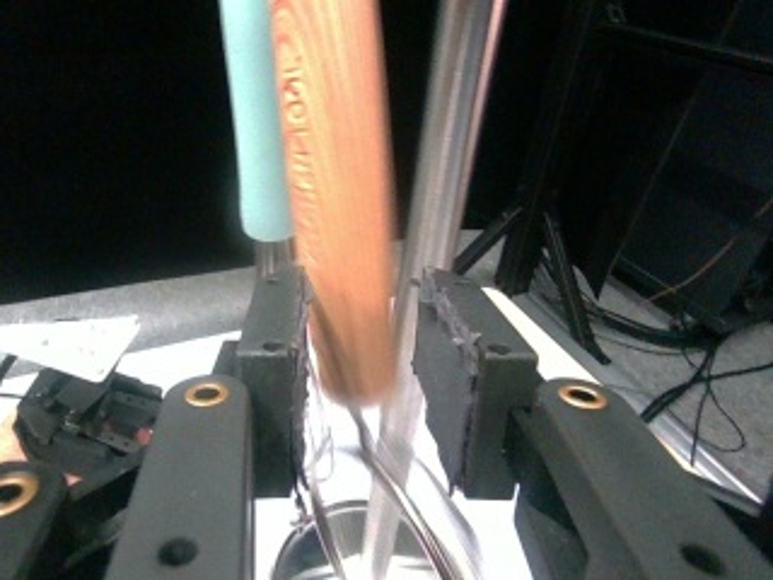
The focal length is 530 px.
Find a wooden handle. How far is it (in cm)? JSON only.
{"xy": [334, 138], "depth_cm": 10.8}
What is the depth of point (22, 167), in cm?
114.1
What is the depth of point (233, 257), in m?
1.464
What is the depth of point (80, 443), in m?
0.324
